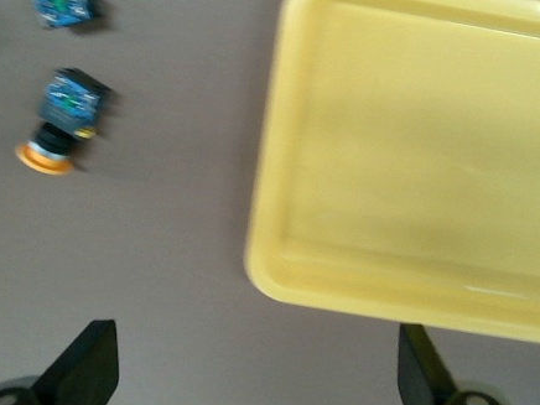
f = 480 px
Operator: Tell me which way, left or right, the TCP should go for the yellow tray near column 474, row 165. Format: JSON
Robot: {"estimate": "right"}
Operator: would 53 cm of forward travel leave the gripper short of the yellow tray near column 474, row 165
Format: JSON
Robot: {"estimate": false}
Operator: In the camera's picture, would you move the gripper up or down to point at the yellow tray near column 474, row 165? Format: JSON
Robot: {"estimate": "up"}
